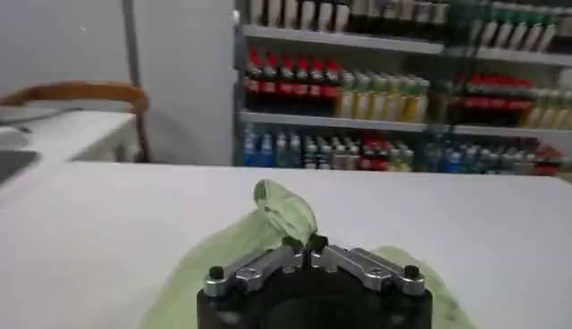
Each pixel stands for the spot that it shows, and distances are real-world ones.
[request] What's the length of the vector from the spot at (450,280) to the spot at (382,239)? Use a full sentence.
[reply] The real-world distance between the spot at (450,280) and the spot at (382,239) is approximately 4.1 in.
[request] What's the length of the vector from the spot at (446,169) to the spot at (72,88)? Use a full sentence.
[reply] The real-world distance between the spot at (446,169) and the spot at (72,88) is approximately 76.0 in.
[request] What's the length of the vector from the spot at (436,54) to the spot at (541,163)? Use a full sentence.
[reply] The real-world distance between the spot at (436,54) and the spot at (541,163) is approximately 34.7 in.
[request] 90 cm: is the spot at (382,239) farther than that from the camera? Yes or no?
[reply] No
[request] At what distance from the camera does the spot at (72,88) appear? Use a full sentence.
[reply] The camera sees the spot at (72,88) at a depth of 56.5 in.
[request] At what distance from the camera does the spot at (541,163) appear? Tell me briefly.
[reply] The spot at (541,163) is at a depth of 62.9 in.
